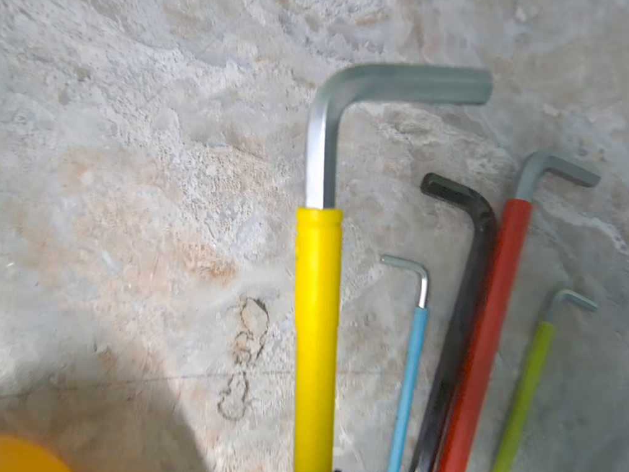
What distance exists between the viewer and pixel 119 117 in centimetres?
18.9

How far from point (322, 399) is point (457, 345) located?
0.523ft

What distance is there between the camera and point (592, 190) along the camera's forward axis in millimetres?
252

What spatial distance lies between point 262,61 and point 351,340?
136 mm

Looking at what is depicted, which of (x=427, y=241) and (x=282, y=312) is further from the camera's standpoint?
(x=427, y=241)

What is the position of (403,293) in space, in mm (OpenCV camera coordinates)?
(47, 29, 220)

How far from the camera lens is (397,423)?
214mm

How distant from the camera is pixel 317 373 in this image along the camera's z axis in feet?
0.27

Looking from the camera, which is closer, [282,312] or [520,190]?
[282,312]

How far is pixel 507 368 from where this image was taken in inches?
9.26

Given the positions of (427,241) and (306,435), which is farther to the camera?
(427,241)

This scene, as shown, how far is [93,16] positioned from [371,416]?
22.1 cm

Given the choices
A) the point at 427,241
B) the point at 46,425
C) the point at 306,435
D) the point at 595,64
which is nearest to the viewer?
the point at 306,435

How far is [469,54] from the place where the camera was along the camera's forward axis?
234 millimetres

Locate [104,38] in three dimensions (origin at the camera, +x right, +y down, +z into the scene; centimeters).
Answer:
(-9.4, -8.1, 18.8)

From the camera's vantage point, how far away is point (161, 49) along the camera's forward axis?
194 mm

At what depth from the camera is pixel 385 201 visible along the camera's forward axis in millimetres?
219

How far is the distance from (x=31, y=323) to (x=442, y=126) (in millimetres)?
218

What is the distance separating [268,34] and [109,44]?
7.3 centimetres

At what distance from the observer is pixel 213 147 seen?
199 millimetres

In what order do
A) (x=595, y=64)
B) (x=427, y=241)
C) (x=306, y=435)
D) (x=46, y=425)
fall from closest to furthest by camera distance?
(x=306, y=435) → (x=46, y=425) → (x=427, y=241) → (x=595, y=64)

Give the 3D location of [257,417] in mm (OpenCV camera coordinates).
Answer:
(-28, 83, 199)

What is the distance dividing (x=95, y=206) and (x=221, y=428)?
0.369 feet
